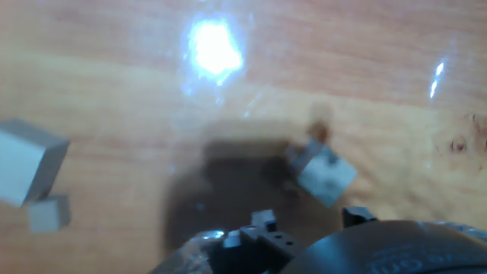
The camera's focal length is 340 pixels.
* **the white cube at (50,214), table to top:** 33 millimeters
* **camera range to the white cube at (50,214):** 361 millimeters
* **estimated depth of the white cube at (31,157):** 326 millimeters
